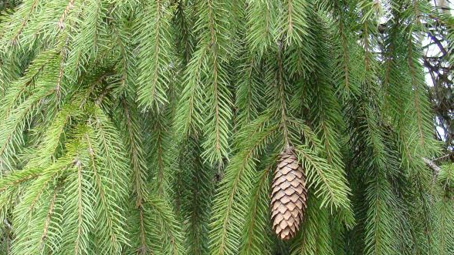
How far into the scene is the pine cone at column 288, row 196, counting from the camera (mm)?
1342 mm
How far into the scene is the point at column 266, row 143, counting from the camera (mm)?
1431 mm
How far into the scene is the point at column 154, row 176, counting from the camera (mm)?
1471 mm
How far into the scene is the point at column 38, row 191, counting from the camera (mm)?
1288 mm
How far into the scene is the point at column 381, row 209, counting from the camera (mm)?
1522 mm
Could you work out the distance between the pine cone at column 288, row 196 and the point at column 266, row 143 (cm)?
11.2 cm
